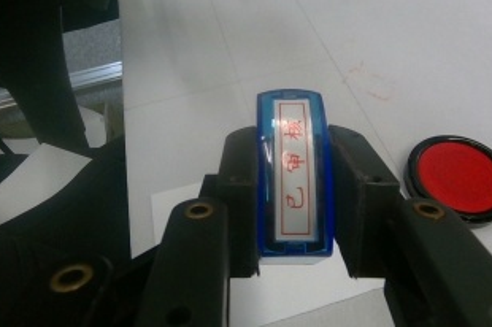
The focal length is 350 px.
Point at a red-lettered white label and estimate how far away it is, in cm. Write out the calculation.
Location: (292, 132)
Endpoints: (274, 170), (312, 170)
Apparent size = 312 - 274 = 38 px
Physical size ≈ 1.0 cm
Distance = focal length × physical size / apparent size = 350 × 1.0 / 38 = 9.2 cm
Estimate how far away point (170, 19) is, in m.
0.382
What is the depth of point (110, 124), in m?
1.123
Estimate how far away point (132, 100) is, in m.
0.317
